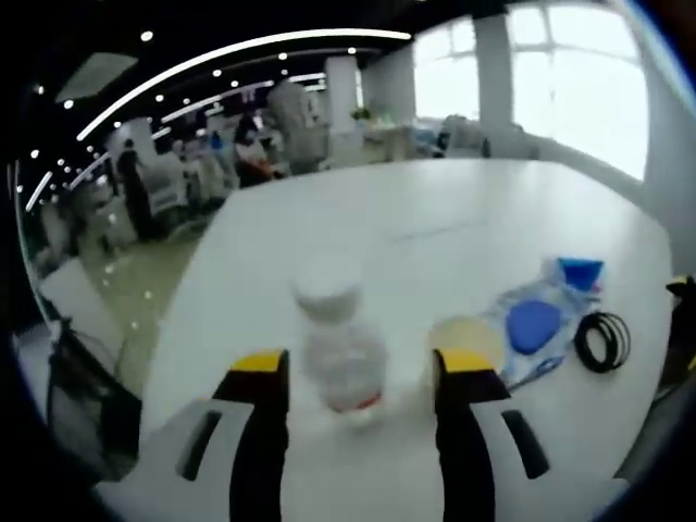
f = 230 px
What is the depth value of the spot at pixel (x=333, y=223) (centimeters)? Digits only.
51.5
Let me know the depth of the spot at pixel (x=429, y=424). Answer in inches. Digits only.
6.7
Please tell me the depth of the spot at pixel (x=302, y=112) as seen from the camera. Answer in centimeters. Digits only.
205.4
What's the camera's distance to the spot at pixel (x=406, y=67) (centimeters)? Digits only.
340.1
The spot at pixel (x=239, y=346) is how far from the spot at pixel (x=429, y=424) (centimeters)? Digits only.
24.5
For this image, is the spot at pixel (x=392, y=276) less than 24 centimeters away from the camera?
no
